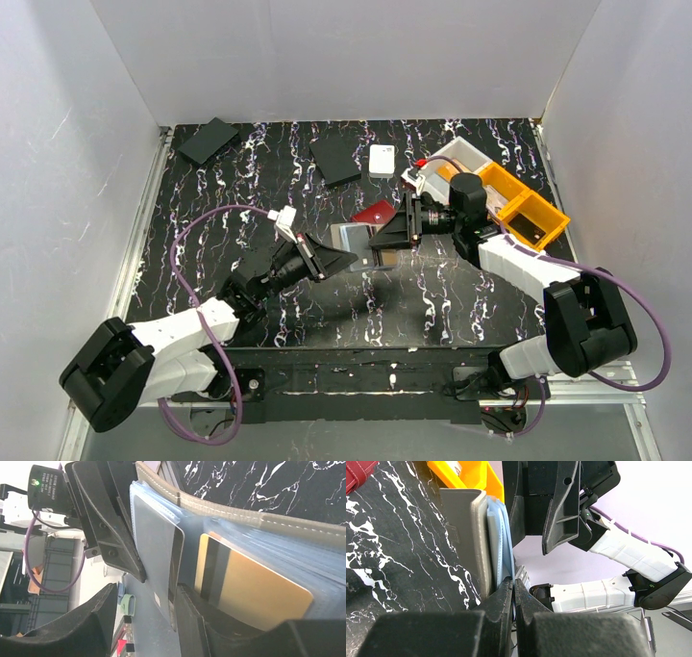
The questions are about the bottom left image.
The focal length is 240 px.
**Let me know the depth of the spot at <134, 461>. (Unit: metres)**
0.228 metres

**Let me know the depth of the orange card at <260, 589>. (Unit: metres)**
0.106 metres

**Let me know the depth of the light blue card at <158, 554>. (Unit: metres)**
0.155 metres

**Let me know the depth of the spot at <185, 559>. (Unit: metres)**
0.134 metres

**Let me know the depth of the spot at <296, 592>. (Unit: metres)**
0.094 metres

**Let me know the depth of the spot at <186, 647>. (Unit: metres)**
0.102 metres

